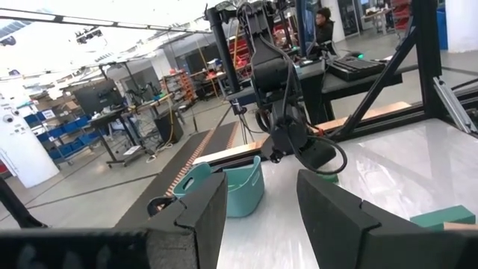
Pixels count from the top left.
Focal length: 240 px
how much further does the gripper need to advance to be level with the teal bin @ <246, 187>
344 millimeters
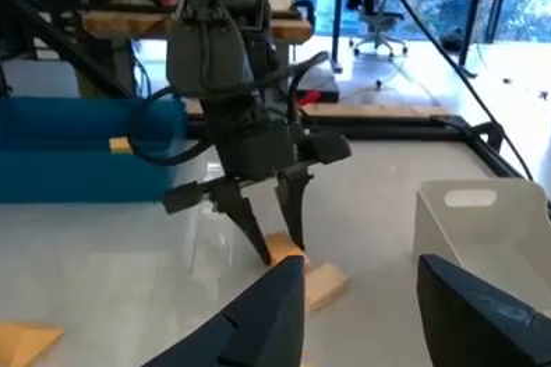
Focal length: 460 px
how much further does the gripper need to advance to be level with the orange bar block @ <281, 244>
311 millimeters
